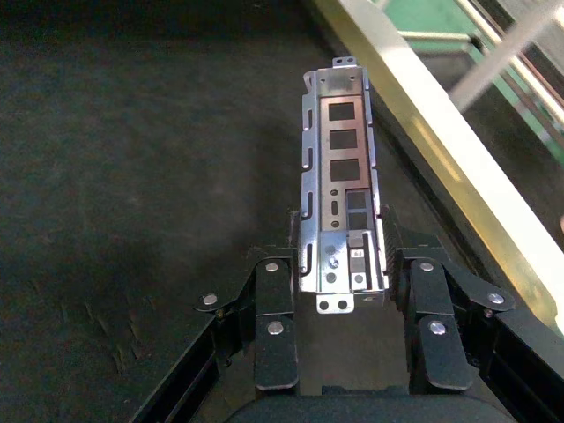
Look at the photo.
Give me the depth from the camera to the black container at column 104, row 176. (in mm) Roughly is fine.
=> 229 mm
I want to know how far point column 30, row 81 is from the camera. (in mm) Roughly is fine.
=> 239 mm
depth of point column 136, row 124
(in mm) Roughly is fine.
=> 255 mm
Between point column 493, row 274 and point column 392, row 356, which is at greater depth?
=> point column 493, row 274
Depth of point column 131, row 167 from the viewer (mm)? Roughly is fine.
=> 239 mm
